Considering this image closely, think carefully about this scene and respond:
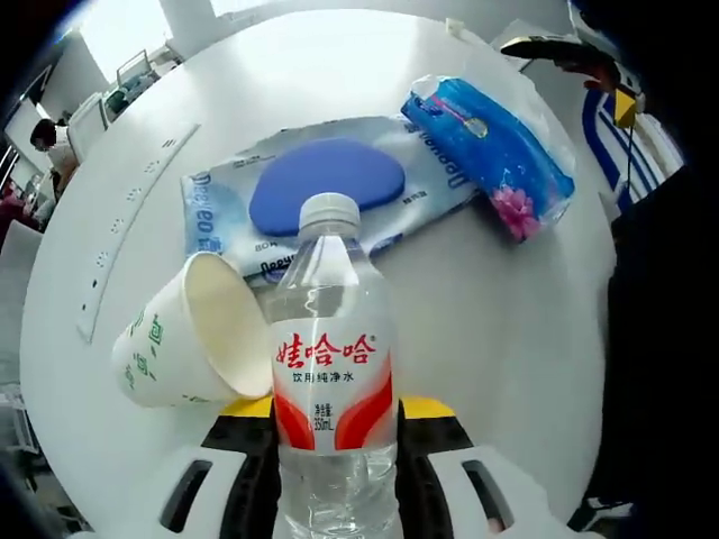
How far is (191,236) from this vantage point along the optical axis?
0.133 m

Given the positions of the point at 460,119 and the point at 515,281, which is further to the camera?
the point at 515,281

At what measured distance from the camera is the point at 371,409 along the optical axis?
7.4cm

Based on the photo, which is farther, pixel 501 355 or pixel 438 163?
pixel 438 163

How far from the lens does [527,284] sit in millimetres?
136

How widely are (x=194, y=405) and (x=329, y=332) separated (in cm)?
13.2

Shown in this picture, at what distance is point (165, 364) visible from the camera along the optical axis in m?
0.075

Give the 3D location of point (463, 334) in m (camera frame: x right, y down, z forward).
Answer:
(0.069, 0.030, 0.131)

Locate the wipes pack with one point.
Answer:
(326, 191)

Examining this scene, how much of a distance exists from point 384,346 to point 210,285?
0.084 m

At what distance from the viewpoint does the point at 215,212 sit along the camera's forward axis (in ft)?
0.477

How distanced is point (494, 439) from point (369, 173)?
20.0 centimetres

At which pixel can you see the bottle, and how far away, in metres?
(334, 371), 0.075 metres

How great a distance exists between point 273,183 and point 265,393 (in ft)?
0.432

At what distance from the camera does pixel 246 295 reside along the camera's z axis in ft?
0.415

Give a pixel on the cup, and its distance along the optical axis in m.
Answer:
[190, 350], 0.073 m

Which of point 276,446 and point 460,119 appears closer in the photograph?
point 276,446

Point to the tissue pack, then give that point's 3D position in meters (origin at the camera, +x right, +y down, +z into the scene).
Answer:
[492,160], at (0.088, -0.077, 0.112)

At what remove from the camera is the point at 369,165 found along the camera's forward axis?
0.501 feet

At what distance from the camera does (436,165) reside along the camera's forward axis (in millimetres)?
149

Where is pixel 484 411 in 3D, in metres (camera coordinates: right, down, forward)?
(0.085, 0.079, 0.117)
